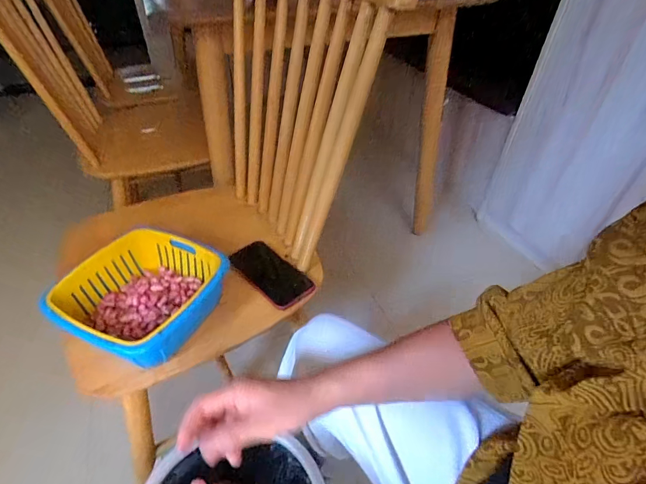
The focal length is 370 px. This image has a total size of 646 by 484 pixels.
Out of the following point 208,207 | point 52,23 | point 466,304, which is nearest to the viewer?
point 208,207

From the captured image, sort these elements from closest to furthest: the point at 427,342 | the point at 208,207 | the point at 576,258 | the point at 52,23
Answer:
the point at 427,342 → the point at 208,207 → the point at 52,23 → the point at 576,258

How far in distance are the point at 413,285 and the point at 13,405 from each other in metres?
1.363

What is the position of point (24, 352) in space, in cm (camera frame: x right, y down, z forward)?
(-83.1, 30.9, 97.4)

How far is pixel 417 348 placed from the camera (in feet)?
1.277

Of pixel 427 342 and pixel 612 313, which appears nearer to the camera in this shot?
pixel 612 313

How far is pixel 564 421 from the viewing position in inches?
9.99

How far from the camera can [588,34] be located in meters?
0.931

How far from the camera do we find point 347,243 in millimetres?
1486

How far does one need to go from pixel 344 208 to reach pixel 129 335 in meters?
1.083

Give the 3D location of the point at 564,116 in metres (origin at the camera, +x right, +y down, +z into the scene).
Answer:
(0.624, -0.324, 0.993)

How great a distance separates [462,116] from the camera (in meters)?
1.329

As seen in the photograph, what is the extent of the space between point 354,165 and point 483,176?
0.474 meters

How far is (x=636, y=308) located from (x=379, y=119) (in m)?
1.349

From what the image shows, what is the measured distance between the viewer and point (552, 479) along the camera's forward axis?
0.237m

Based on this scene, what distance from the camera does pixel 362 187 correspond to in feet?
5.021

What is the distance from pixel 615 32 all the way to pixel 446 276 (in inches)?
35.46

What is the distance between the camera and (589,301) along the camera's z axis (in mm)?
237

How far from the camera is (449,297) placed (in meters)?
1.534

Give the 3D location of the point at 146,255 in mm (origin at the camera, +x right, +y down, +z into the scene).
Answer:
(-294, 24, 598)

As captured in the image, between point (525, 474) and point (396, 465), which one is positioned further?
point (396, 465)

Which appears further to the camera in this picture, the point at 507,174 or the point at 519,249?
the point at 519,249

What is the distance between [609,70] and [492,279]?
32.02 inches
